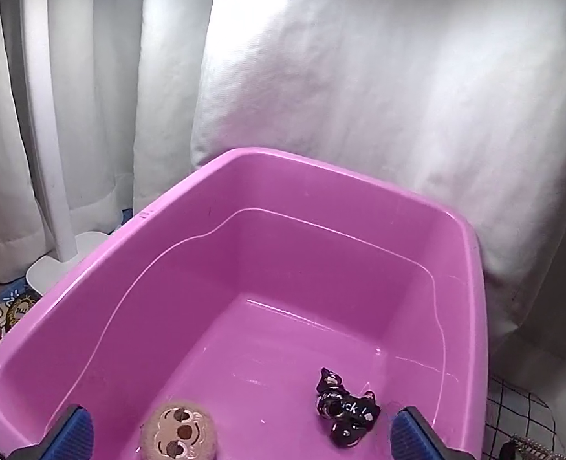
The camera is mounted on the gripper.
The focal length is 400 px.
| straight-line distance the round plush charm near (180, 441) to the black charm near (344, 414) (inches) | 6.2 |
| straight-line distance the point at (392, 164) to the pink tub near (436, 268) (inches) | 4.8 |
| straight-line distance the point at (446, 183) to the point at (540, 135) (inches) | 4.5 |
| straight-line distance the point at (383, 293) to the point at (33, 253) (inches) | 17.0 |
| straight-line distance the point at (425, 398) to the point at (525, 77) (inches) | 10.0 |
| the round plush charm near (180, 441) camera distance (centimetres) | 27.1 |
